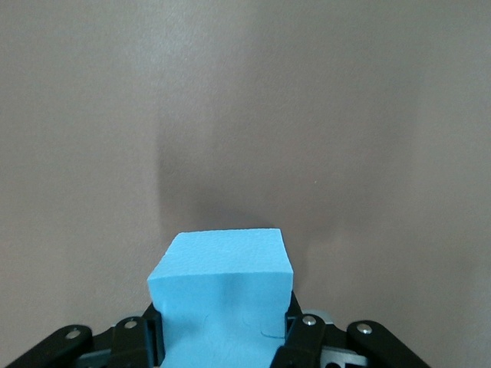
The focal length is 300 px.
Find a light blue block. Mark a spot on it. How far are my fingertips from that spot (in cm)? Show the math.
Where the fingertips would meet: pixel (227, 293), depth ≈ 16.4 cm
Light blue block: pixel (220, 284), depth ≈ 12.2 cm
Ahead = object depth − fingertip depth = 12.2 − 16.4 = -4.2 cm
Right of the fingertips ≈ 0.0 cm
Down from the fingertips ≈ -1.9 cm
Straight-line distance = √(ahead² + right² + down²) = √((-4.2)² + 0.0² + (-1.9)²) = 4.6 cm
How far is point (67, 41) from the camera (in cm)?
16.0
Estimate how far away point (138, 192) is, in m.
0.174
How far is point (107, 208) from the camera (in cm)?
17.5
